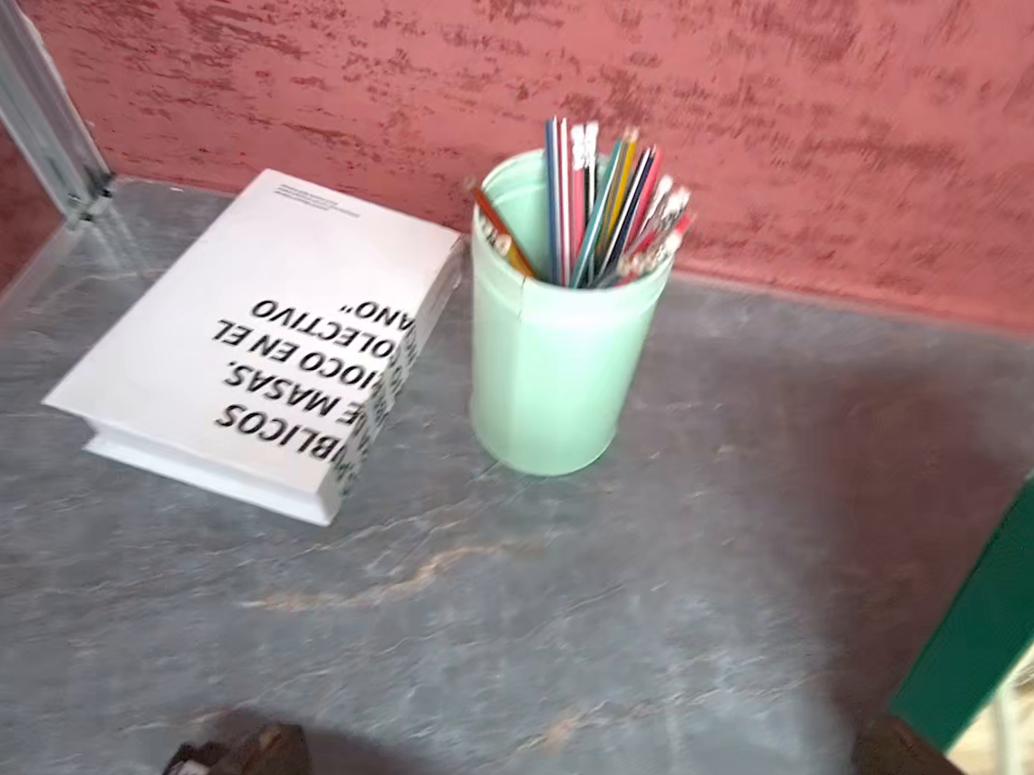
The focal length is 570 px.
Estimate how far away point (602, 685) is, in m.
0.321
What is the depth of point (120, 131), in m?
0.471
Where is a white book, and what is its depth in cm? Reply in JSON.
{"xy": [265, 339], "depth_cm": 35.6}
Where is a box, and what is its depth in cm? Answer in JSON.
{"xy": [1006, 586], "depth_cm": 19.1}
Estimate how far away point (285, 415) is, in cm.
33.1
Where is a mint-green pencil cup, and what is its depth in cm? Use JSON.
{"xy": [556, 356], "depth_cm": 29.1}
